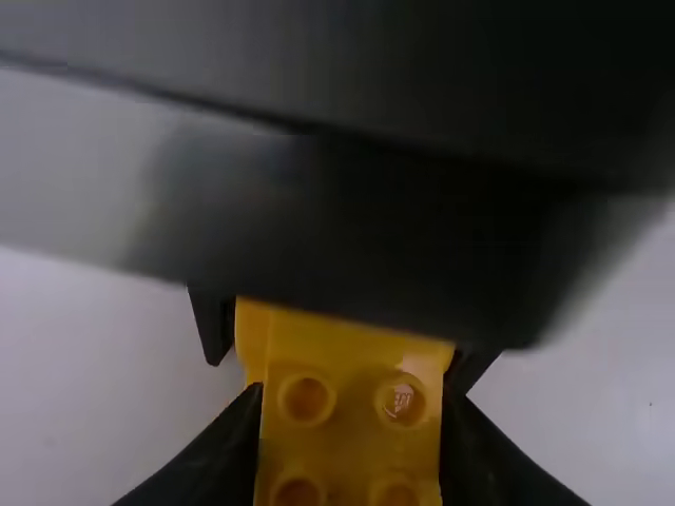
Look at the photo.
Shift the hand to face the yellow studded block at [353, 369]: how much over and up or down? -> For a straight-on approach to the yellow studded block at [353, 369], shift the end effector 0.1 centimetres to the right and 1.6 centimetres up.
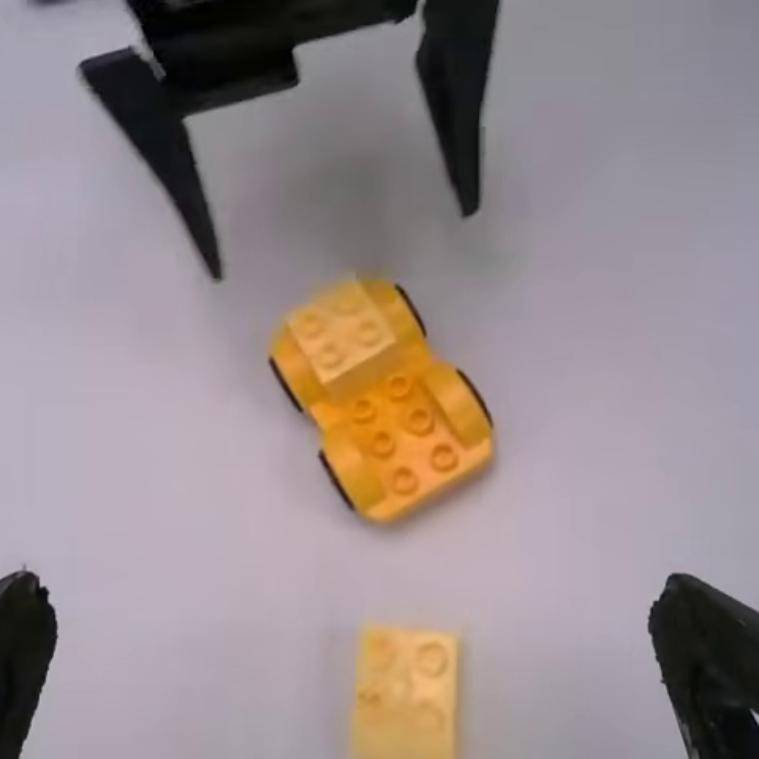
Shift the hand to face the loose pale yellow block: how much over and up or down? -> For a straight-on approach to the loose pale yellow block, shift the end effector 1.9 centimetres to the right and 9.8 centimetres down.
